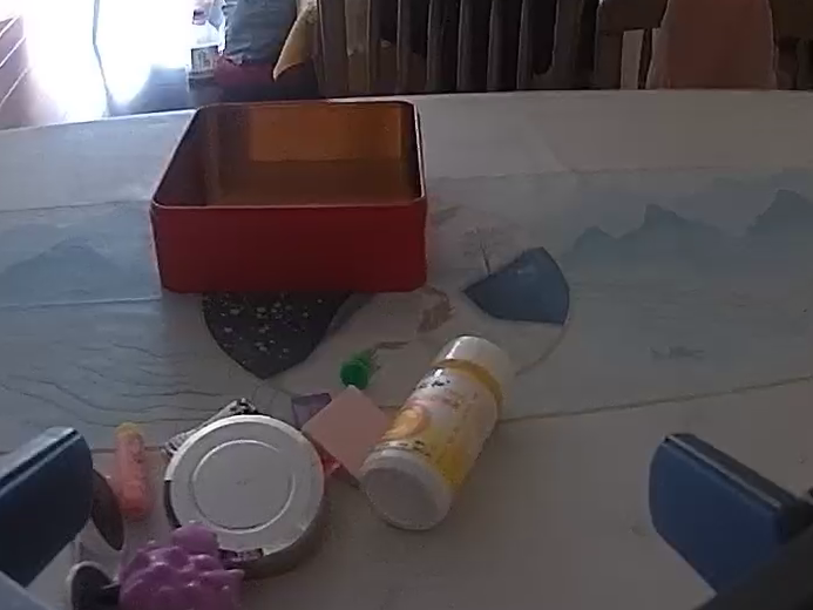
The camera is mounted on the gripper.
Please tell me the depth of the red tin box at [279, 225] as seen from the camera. 55cm
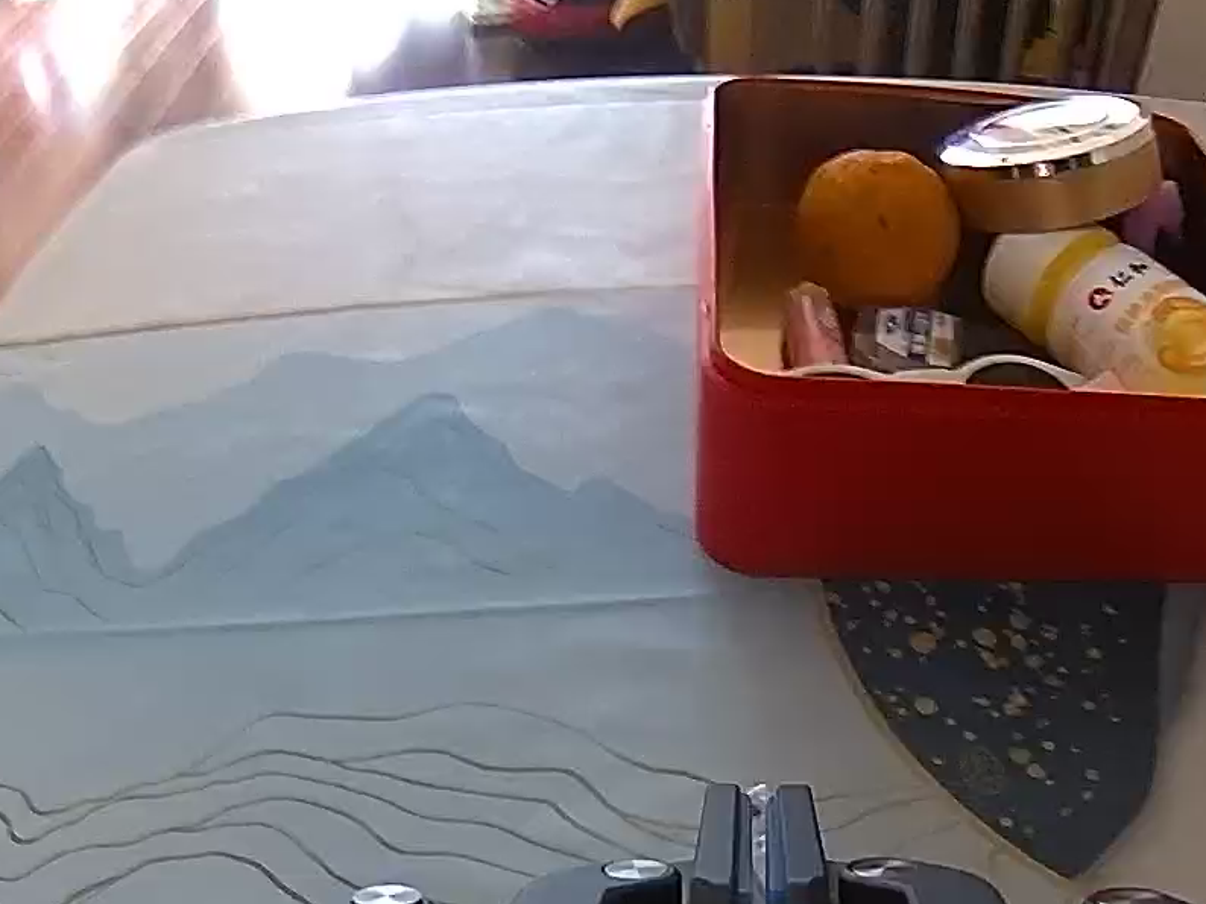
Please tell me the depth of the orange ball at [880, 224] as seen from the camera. 34cm
